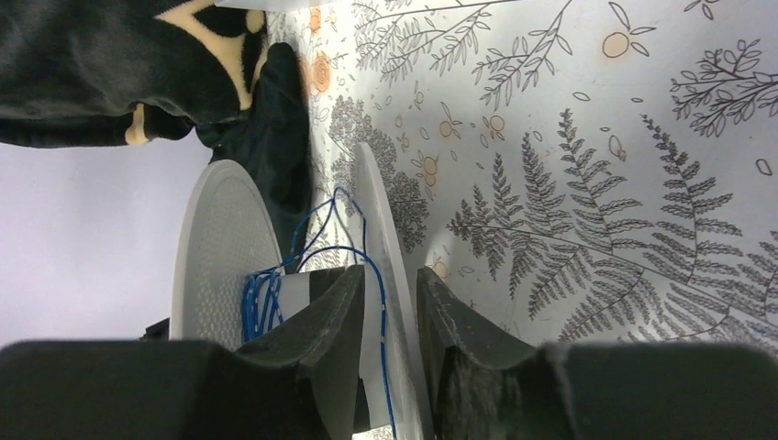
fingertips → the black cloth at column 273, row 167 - 21.0 centimetres.
